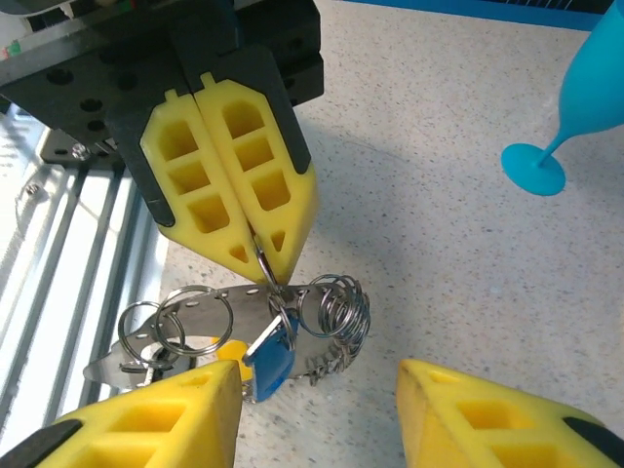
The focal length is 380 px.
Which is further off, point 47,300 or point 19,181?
point 19,181
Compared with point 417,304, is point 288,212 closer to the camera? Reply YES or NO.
YES.
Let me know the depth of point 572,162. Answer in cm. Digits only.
43.9
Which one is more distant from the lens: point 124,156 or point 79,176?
point 79,176
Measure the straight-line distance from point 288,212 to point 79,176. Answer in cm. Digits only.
29.7
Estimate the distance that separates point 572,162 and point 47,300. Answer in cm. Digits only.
53.9
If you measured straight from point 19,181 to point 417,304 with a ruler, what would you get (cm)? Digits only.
35.4
